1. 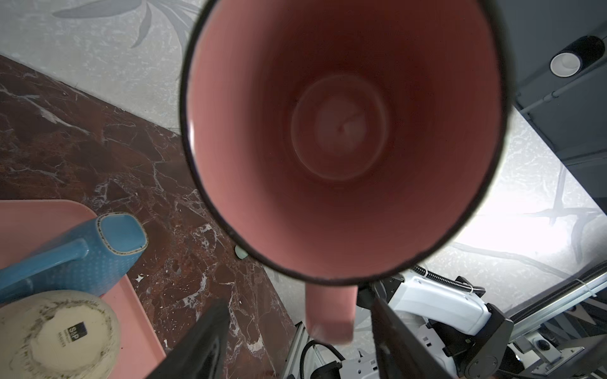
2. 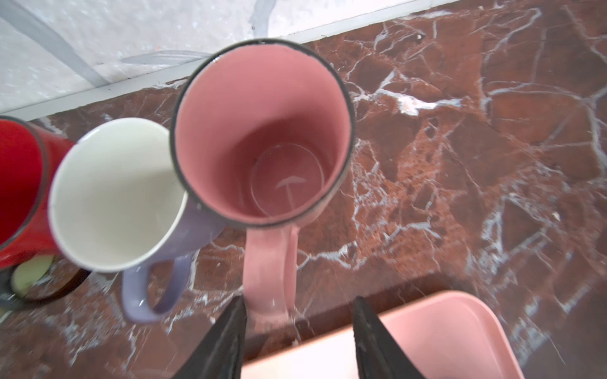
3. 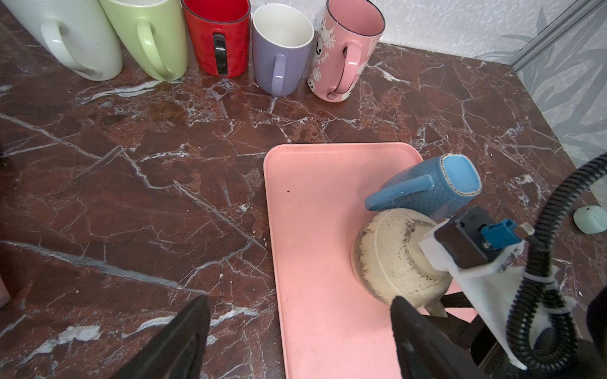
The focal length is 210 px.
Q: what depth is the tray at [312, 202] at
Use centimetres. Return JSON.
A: {"result_cm": 29.6}
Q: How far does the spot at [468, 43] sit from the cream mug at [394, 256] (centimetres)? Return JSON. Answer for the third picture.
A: {"result_cm": 65.5}
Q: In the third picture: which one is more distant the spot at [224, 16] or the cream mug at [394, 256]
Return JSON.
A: {"result": "spot at [224, 16]"}
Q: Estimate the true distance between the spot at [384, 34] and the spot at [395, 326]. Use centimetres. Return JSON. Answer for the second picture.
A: {"result_cm": 28.0}
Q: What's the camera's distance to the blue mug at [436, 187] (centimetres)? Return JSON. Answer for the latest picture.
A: {"result_cm": 23.3}
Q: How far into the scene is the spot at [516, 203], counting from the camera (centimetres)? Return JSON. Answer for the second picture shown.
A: {"result_cm": 20.2}
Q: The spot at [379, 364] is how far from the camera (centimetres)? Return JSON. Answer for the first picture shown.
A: {"result_cm": 8.4}
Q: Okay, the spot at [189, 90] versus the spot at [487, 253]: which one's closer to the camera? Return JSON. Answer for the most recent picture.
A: {"result": "spot at [487, 253]"}
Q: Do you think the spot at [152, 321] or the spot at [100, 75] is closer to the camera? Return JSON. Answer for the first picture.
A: {"result": "spot at [152, 321]"}
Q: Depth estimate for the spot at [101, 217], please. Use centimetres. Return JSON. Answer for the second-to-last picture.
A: {"result_cm": 14.4}
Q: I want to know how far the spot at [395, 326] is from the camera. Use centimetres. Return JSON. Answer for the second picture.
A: {"result_cm": 18.3}
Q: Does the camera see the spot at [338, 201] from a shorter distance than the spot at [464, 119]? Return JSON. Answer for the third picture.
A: {"result": true}
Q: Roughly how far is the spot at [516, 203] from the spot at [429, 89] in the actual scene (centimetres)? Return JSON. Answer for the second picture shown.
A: {"result_cm": 13.3}
